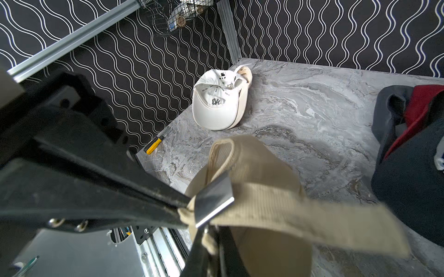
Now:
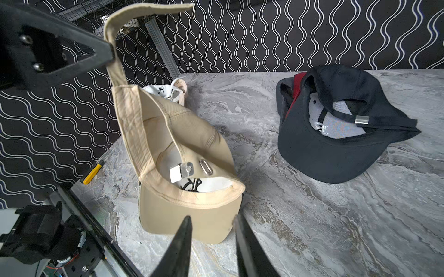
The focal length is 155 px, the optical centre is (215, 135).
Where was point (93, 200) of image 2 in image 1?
[153, 170]
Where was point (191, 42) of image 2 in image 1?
[263, 22]
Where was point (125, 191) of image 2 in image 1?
[181, 171]
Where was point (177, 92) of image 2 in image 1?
[240, 80]
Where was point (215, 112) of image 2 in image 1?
[280, 110]
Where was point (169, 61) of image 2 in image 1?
[233, 42]
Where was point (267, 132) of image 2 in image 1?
[349, 150]
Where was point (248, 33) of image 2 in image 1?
[344, 17]
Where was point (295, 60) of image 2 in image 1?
[409, 58]
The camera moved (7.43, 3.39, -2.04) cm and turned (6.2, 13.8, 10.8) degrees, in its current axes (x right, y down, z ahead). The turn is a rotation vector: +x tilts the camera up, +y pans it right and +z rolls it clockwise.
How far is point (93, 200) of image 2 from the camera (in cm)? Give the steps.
Match in image 1: (153, 170)
Lens distortion: small, but non-square pixels can throw off triangulation
Depth: about 49.5 cm
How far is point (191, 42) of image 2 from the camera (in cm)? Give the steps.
Match in image 1: (263, 22)
Lens distortion: small, but non-square pixels can throw off triangulation
Depth: about 76.9 cm
